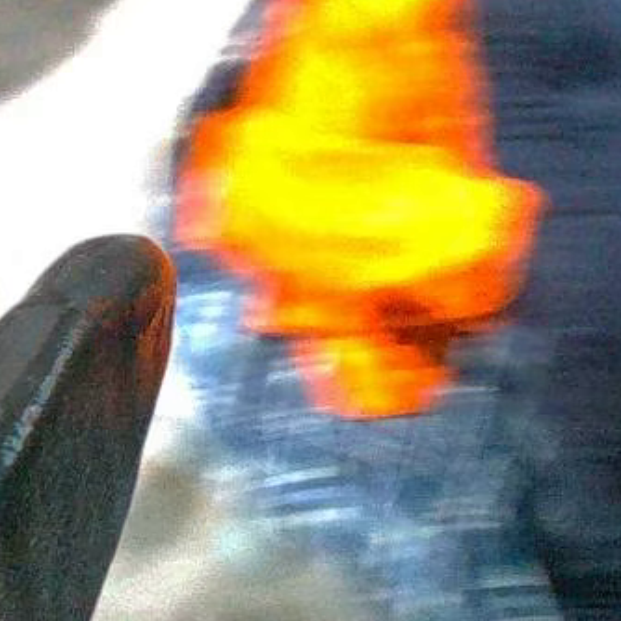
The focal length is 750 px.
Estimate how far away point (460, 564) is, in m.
0.198
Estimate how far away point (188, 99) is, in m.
0.215
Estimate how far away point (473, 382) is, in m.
0.192
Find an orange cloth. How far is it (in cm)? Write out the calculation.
Location: (352, 209)
Edge pixels: (239, 81), (533, 241)
Size in pixels = sqrt((533 - 239)^2 + (241 - 81)^2) = 335 px
Real size: about 9.3 cm
Depth = focal length * real size / size in pixels = 750 * 9.3 / 335 = 20.8 cm
